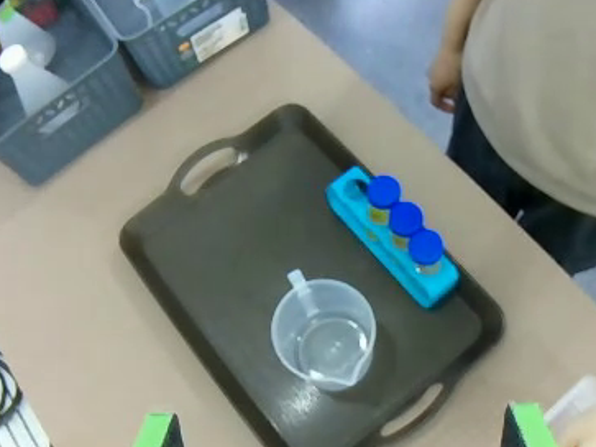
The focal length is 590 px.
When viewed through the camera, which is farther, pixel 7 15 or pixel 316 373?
pixel 7 15

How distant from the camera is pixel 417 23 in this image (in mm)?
1937

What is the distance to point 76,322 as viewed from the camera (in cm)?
70.4

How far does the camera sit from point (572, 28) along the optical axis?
0.500 metres

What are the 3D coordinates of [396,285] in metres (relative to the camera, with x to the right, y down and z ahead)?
(0.110, 0.069, 0.661)

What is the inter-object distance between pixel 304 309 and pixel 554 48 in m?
0.364

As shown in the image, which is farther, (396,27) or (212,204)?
(396,27)

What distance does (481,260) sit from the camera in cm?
66.0

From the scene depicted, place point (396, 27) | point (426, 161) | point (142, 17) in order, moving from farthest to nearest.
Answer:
point (396, 27) → point (142, 17) → point (426, 161)

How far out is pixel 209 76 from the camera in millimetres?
823

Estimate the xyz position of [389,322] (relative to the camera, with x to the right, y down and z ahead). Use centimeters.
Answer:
(10.0, 10.9, 64.5)

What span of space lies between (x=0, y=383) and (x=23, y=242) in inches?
9.56

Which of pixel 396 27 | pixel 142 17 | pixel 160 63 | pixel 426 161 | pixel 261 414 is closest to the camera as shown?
pixel 261 414

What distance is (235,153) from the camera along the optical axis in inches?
29.57

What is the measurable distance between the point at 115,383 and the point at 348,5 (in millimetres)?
1689

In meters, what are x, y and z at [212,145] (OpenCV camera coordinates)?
(-0.105, -0.096, 0.729)

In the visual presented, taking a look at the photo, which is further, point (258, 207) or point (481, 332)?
point (258, 207)

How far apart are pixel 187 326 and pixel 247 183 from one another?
192 mm

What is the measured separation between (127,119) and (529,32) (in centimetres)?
54.0

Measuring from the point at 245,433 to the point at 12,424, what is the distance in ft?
1.384

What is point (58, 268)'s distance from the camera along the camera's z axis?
73.8cm

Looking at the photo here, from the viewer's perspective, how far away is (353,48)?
1.921 m

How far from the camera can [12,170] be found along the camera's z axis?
0.737 m
